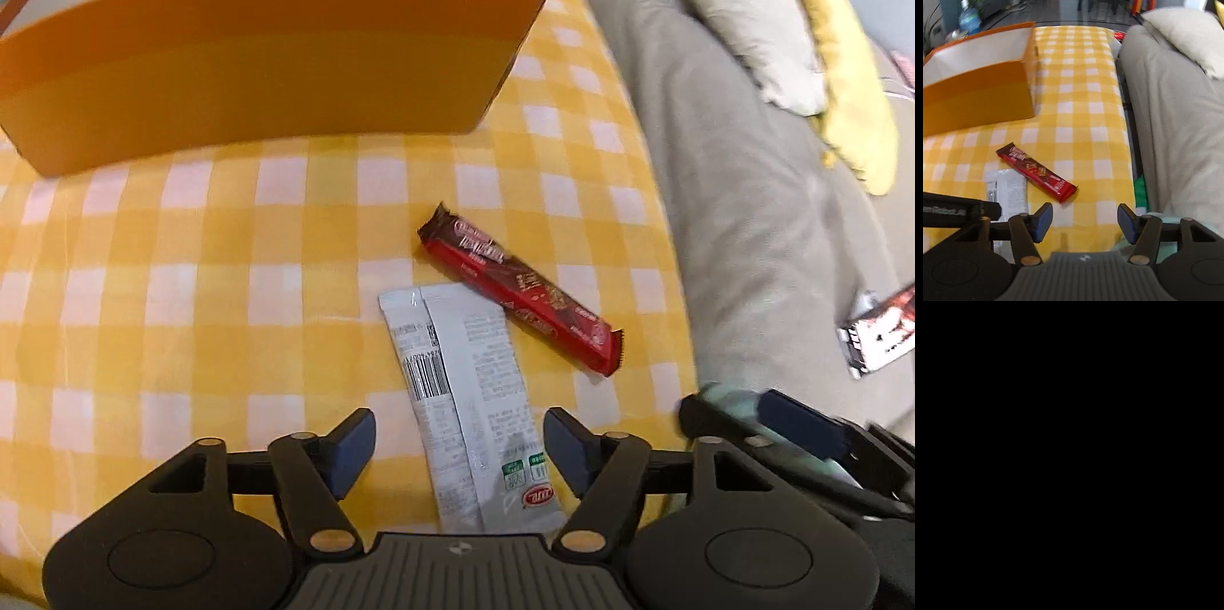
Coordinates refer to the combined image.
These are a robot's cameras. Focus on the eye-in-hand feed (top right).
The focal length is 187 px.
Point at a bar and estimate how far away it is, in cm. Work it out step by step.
Position in the image: (1036, 173)
Edge pixels: (1029, 181), (1041, 164)
Size in pixels = √((1041 - 1029)² + (181 - 164)²) = 21 px
Real size ≈ 2.8 cm
Distance = focal length · real size / size in pixels = 187 · 2.8 / 21 = 24.9 cm
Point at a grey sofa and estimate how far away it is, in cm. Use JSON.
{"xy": [1200, 144], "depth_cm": 34.0}
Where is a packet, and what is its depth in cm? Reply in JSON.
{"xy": [1009, 189], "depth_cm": 23.2}
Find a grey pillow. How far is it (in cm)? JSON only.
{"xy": [1188, 38], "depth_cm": 44.7}
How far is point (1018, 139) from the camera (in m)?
0.284
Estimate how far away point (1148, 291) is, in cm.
4.0
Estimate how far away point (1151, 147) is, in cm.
50.9
